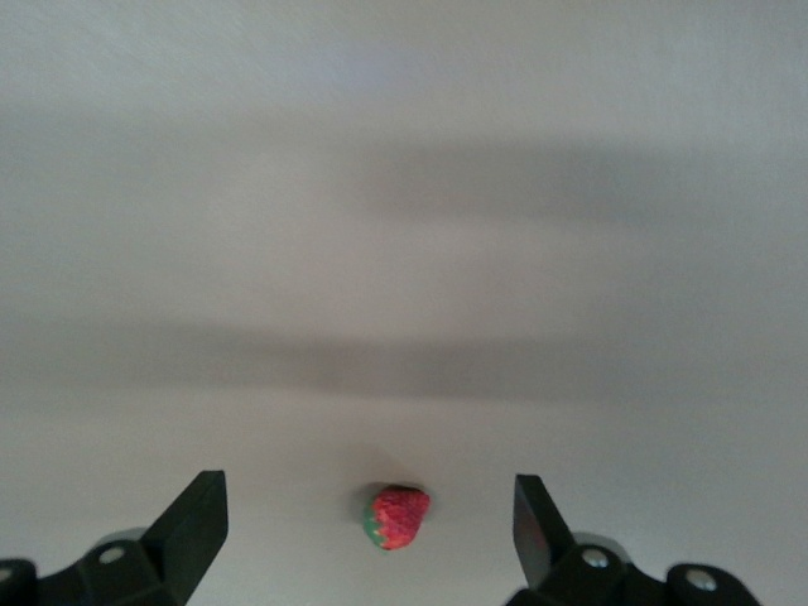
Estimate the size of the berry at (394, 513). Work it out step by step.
Real size ≈ 3.6 cm
Opposite edges: (378, 547), (408, 486)
Apparent size = √((408 − 378)² + (547 − 486)²) = 68 px
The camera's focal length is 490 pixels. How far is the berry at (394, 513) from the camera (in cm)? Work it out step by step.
Distance = focal length × real size ÷ apparent size = 490 × 3.6 ÷ 68 = 25.9 cm
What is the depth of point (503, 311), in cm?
24.3
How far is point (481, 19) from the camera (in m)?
0.193
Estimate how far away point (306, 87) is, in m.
0.200
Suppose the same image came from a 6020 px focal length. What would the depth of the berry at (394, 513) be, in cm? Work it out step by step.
Distance = focal length × real size ÷ apparent size = 6020 × 3.6 ÷ 68 = 318.7 cm
